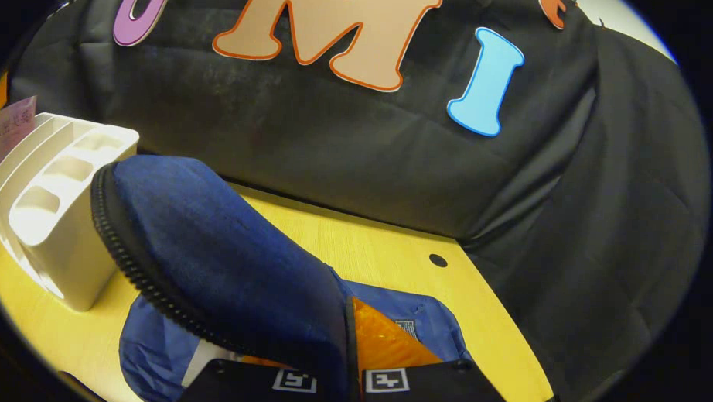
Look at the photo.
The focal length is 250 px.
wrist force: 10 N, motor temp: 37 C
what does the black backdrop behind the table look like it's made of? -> Fabric
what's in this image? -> A gripper holds a dark blue item with a black zipper over a light wood table, with a white compartment holder to the left and colorful letters on a black backdrop.
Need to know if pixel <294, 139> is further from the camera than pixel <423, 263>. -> no
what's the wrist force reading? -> The wrist force is 10 N.
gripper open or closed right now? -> Looks closed on the blue item
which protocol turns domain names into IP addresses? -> DNS
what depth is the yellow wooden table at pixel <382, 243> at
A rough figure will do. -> approximately 55 cm
